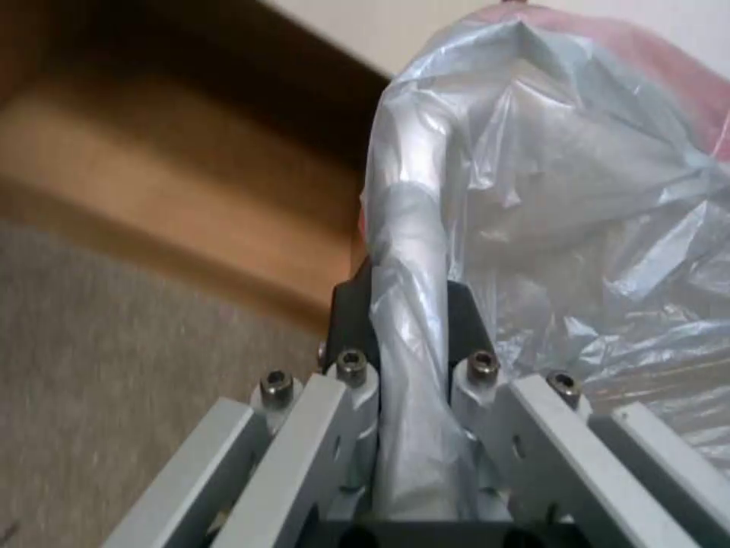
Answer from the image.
* **the spot at pixel x=427, y=401 observed depth:** 9.7 centimetres
* **the spot at pixel x=99, y=470 distance to camera:** 31.5 centimetres
* **the spot at pixel x=366, y=323 depth estimate:** 11.4 centimetres
* **3D distance between the spot at pixel x=427, y=401 and the spot at pixel x=99, y=470:** 34.3 centimetres
* **camera range to the spot at pixel x=177, y=487:** 6.7 centimetres
* **range to the spot at pixel x=413, y=459:** 9.1 centimetres
